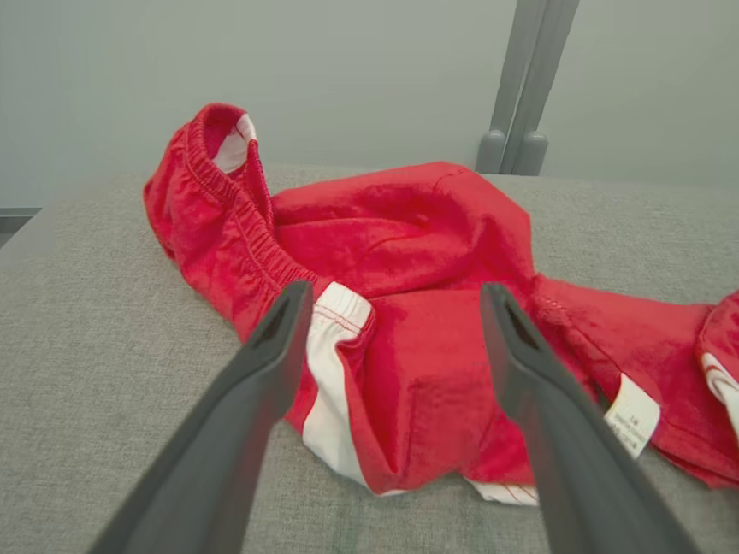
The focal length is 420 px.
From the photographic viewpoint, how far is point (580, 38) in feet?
1.761

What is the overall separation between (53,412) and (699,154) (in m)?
0.872

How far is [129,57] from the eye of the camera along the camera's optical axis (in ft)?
1.908

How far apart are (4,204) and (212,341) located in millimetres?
841

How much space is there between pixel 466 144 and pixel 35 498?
650mm

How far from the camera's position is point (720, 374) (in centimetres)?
17.5

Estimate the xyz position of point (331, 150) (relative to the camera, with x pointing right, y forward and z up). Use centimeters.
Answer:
(-6.1, 68.1, 20.8)

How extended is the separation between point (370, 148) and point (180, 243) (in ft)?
1.598

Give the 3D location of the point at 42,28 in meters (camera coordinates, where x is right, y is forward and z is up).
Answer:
(-0.445, 0.555, 0.338)

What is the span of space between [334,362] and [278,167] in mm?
256

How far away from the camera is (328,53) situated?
0.569 meters

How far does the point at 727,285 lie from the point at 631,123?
46.2 centimetres

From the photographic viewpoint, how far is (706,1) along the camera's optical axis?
49.1 cm

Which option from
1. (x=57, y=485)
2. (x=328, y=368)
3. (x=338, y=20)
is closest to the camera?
(x=328, y=368)

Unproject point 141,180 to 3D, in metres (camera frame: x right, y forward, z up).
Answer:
(-0.196, 0.362, 0.083)

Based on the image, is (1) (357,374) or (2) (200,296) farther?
(2) (200,296)

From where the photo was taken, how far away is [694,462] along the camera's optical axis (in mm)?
178

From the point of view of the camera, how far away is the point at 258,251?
218 mm

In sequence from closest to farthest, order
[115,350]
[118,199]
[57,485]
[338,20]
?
1. [57,485]
2. [115,350]
3. [118,199]
4. [338,20]

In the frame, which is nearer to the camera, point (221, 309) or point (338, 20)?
point (221, 309)

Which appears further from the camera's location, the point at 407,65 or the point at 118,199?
the point at 407,65

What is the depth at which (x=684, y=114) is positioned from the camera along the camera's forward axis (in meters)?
0.604

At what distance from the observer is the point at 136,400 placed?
0.711 feet
